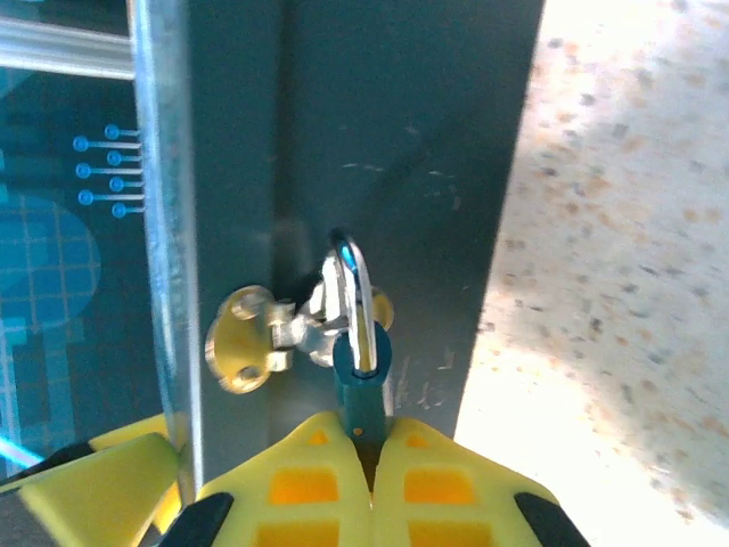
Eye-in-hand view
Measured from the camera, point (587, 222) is 91 millimetres away.
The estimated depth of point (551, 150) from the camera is 97 millimetres.
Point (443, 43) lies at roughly 86 millimetres from the camera.
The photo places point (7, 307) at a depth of 561 millimetres.
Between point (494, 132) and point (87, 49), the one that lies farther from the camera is point (87, 49).
